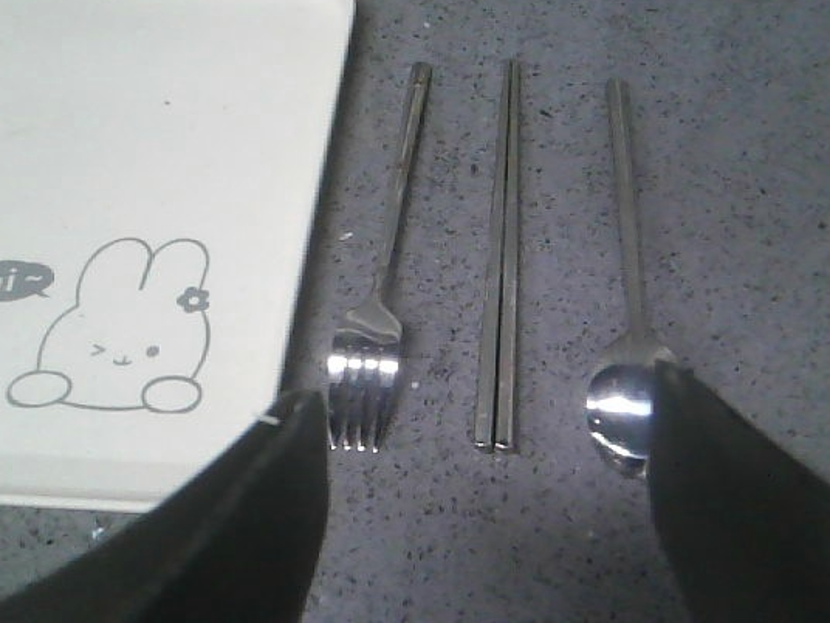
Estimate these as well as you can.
TCP aim correction toward the slim metal utensil handle seen at (418,79)	left by 3cm; up by 1cm
lateral correction for the spoon seen at (618,397)	right
the fork seen at (364,360) left/right of gripper	left
